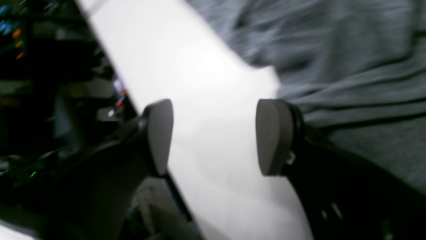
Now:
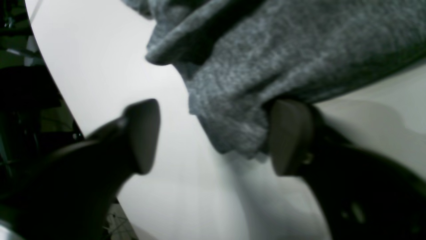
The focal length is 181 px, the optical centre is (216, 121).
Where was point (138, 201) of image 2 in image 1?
[221, 201]
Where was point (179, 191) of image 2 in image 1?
[270, 209]
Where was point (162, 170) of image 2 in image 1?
[257, 189]
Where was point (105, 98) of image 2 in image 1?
[210, 117]
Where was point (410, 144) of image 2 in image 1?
out of view
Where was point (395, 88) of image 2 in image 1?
out of view
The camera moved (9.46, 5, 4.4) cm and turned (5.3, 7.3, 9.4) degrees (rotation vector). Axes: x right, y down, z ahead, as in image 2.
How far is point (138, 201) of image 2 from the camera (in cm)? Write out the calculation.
In image 1: (221, 201)
Lens distortion: small
Corrected for the turn = (221, 201) rotated by (-5.3, -7.3, -9.4) degrees = (213, 222)
Disparity in x = 213 − 138 = 75 px
Pixels from centre = 213 − 216 = -3 px
Depth = (focal length × move right − pixels from centre × move ahead) / disparity = (181 × 9.46 − (-3) × 4.4) / 75 = (1712.26 − (-13.2)) / 75 = 1725.46 / 75 = 23.0 cm
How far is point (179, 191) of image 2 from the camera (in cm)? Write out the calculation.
In image 1: (270, 209)
Lens distortion: small
Corrected for the turn = (270, 209) rotated by (-5.3, -7.3, -9.4) degrees = (263, 219)
Disparity in x = 263 − 179 = 84 px
Pixels from centre = 263 − 216 = 47 px
Depth = (focal length × move right − pixels from centre × move ahead) / disparity = (181 × 9.46 − 47 × 4.4) / 84 = (1712.26 − 206.8) / 84 = 1505.46 / 84 = 17.9 cm
